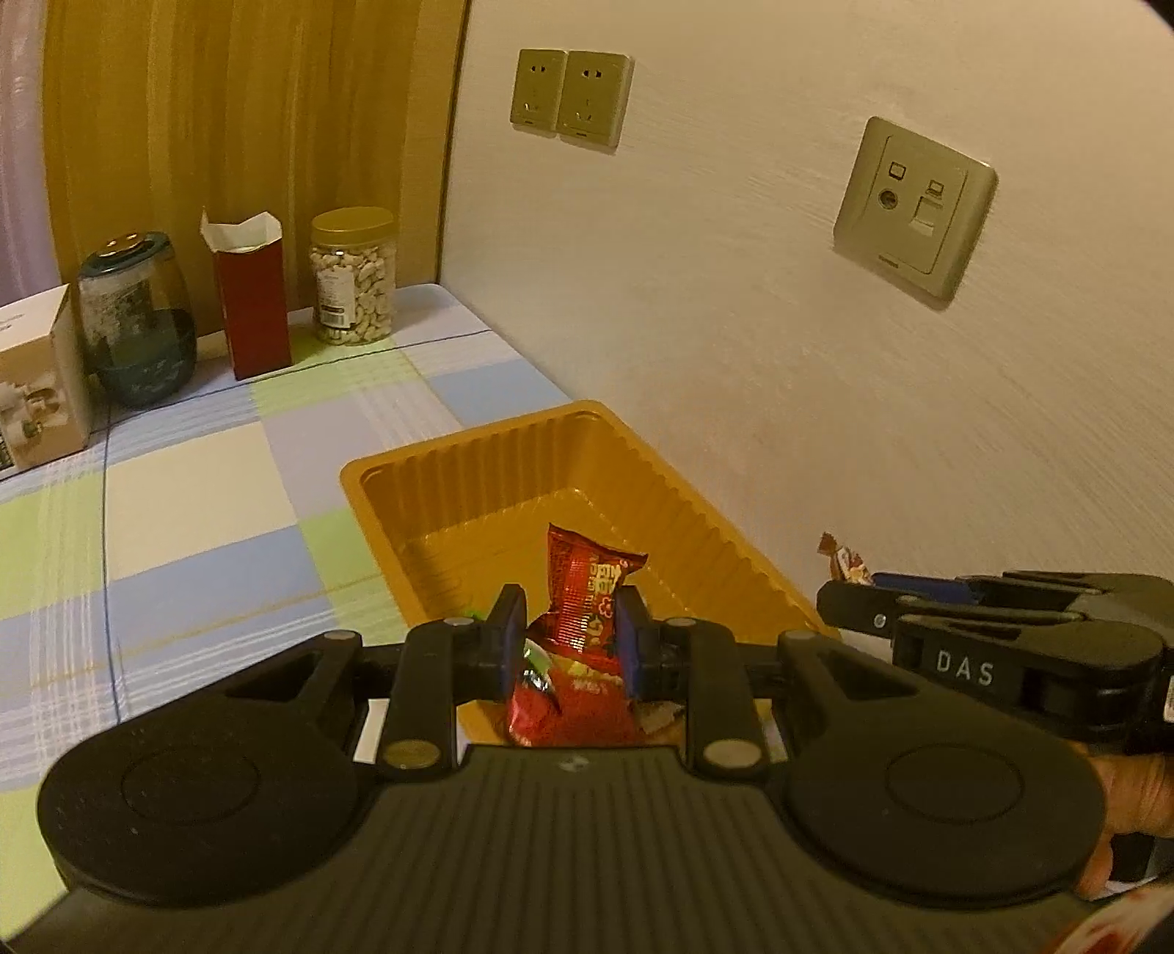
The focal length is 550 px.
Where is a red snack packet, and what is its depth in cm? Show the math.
Position in the image: (585, 571)
Endpoints: (570, 656), (597, 544)
Apparent span = sqrt((597 - 570)^2 + (656 - 544)^2) = 115 px
Physical span ≈ 3.4 cm
Distance from the camera = focal length * physical span / apparent span = 550 * 3.4 / 115 = 16.3 cm
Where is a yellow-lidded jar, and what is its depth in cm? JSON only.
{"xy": [352, 243], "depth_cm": 51.1}
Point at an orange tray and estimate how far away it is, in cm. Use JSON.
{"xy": [454, 514], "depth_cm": 40.3}
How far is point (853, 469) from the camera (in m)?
0.34
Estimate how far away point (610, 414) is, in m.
0.44
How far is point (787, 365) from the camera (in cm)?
35.6
